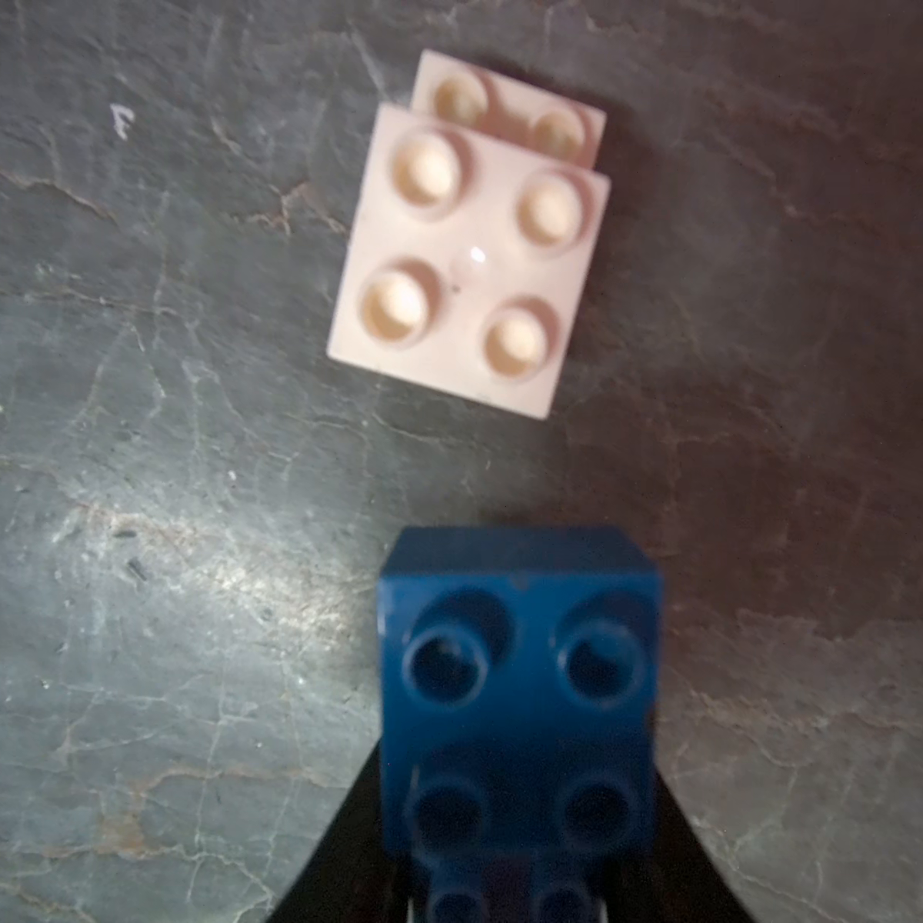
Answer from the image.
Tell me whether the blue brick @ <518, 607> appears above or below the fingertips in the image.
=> The blue brick @ <518, 607> appears above the fingertips in the image.
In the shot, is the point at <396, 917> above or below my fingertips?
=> In the shot, the point at <396, 917> is below the fingertips.
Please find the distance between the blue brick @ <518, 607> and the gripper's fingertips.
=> My estimate: 2.0 in.
